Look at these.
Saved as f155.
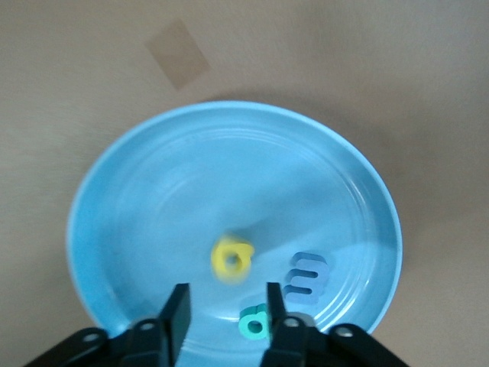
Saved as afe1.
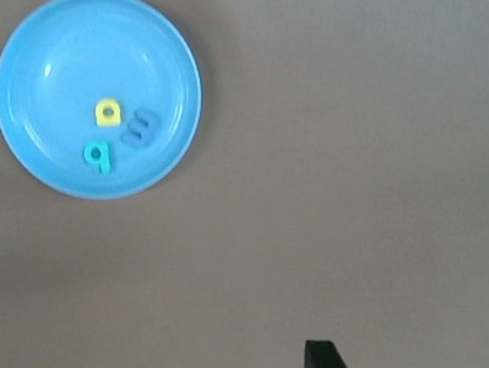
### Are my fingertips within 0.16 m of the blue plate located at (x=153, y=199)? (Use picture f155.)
Yes.

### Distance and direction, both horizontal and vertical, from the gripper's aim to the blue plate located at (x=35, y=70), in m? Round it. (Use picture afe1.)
left: 0.13 / up: 0.10

